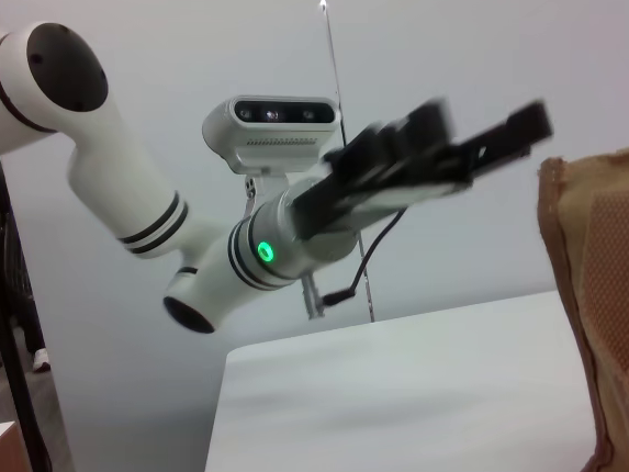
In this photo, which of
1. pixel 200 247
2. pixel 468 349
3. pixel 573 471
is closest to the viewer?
pixel 573 471

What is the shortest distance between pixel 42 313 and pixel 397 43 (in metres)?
0.549

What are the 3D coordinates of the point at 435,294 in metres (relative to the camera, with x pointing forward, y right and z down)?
(0.860, 0.156, 0.076)

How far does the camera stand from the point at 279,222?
18.25 inches

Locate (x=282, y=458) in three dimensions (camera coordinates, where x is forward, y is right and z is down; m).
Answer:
(0.532, -0.025, 0.178)

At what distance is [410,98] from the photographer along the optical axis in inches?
32.37

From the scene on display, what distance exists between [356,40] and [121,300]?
0.432 m

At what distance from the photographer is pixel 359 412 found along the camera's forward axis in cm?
59.2

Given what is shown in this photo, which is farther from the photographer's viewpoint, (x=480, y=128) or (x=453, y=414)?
(x=480, y=128)

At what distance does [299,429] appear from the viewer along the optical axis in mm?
577

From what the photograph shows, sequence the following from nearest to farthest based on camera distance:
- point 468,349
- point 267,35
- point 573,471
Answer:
1. point 573,471
2. point 468,349
3. point 267,35

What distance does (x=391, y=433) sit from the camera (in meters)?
0.543

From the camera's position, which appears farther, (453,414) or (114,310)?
(114,310)

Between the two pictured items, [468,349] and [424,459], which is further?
[468,349]

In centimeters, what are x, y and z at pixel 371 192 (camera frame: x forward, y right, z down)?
(39.6, 3.4, -2.6)

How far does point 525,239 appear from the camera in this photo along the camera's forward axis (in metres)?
0.856

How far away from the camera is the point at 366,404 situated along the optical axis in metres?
0.605

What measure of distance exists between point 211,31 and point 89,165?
0.359m

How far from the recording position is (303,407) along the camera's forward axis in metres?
0.621

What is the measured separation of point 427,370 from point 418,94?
348mm

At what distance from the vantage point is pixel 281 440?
0.564 metres

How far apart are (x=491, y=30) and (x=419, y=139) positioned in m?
0.509

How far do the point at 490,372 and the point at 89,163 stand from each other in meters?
0.402
